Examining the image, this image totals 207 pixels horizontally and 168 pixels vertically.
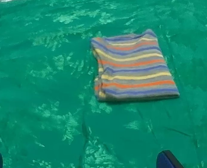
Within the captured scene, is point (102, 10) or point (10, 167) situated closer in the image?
point (10, 167)

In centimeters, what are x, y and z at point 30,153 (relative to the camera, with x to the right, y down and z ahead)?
(-13.9, 13.4, 31.8)

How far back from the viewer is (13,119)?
37.5 centimetres

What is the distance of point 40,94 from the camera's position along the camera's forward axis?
42.6 cm

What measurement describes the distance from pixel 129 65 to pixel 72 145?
0.832 feet

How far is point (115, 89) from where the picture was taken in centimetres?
41.5

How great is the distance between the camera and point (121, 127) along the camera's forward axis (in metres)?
0.36

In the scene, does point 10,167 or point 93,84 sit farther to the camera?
point 93,84

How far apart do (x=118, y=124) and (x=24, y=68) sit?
317 millimetres

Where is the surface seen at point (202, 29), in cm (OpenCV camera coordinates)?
(41.0, -22.3, 65.2)

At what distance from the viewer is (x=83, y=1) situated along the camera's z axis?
89.0 centimetres

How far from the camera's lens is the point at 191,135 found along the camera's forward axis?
0.34 meters

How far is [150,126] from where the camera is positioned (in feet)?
1.18

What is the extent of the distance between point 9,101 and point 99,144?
0.814 feet

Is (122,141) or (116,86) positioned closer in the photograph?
(122,141)

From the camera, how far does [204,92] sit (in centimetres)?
42.5

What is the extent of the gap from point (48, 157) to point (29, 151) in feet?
0.14
